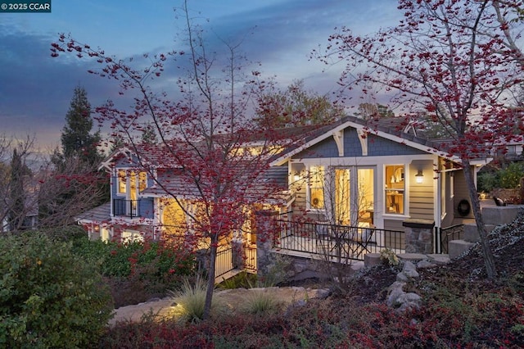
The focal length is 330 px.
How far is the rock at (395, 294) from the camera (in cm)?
411.7
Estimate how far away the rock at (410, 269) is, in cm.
487.9
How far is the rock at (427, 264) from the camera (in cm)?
546.1
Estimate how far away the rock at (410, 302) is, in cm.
376.4
